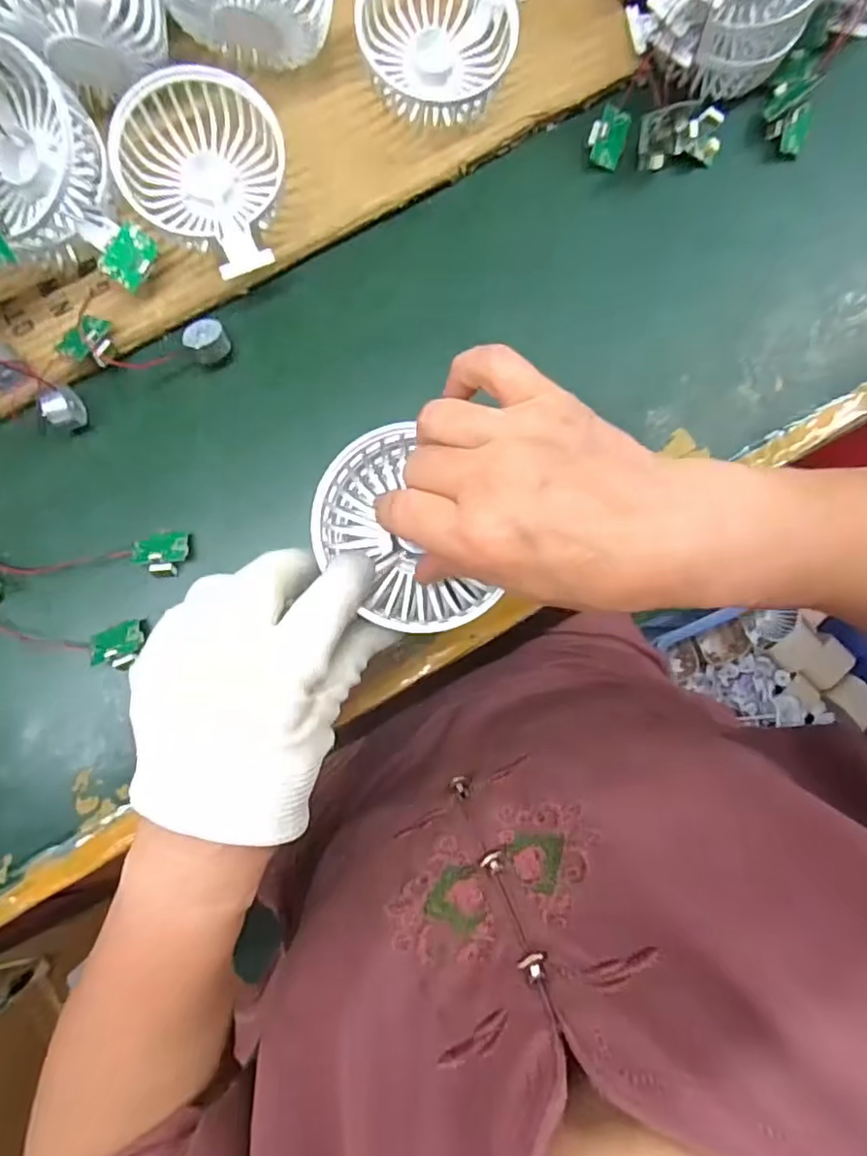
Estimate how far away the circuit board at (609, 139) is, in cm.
36.9
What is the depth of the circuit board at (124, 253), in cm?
32.0
